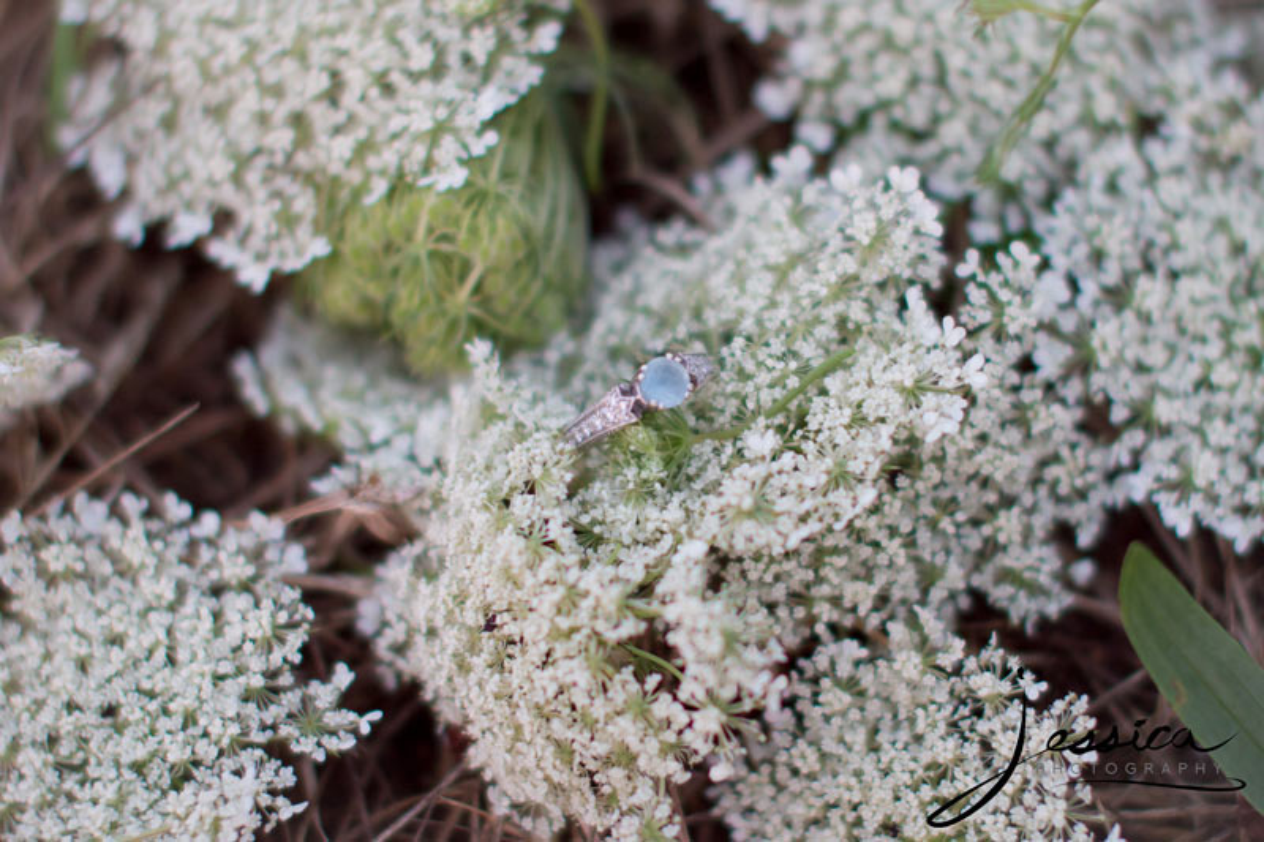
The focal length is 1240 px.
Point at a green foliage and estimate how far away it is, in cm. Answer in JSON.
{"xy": [465, 250], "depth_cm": 16.6}
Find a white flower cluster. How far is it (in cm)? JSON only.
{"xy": [675, 503], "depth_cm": 14.3}
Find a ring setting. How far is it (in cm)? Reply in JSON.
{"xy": [642, 395], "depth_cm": 14.4}
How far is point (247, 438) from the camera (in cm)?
20.5
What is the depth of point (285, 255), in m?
0.174
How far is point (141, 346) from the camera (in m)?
0.197
